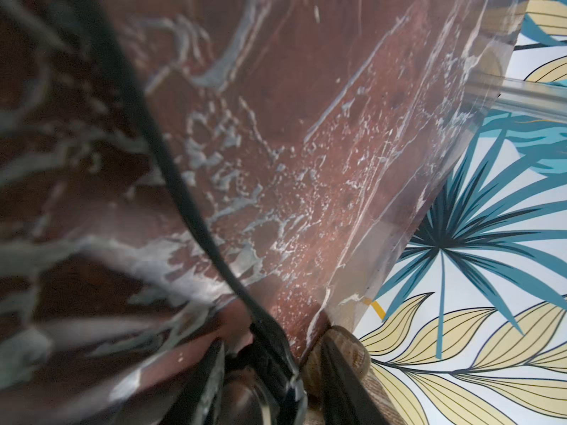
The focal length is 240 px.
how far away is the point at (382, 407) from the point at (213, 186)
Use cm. about 24.3 centimeters
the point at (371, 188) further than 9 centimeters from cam yes
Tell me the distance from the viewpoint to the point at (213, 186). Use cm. about 6.5 centimeters
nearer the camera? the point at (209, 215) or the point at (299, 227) the point at (209, 215)
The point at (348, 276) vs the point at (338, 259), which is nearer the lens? the point at (338, 259)
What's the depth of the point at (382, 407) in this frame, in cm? about 21.0 centimeters
